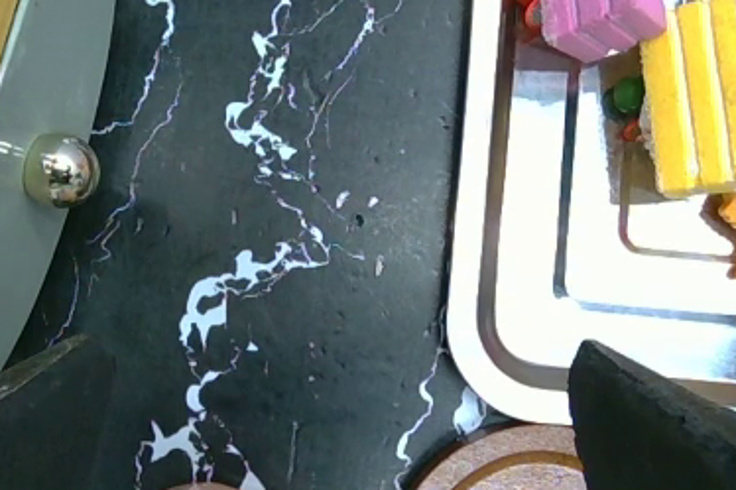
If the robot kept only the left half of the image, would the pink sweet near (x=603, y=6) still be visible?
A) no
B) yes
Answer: A
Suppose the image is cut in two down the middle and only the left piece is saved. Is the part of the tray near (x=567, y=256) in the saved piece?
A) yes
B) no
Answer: B
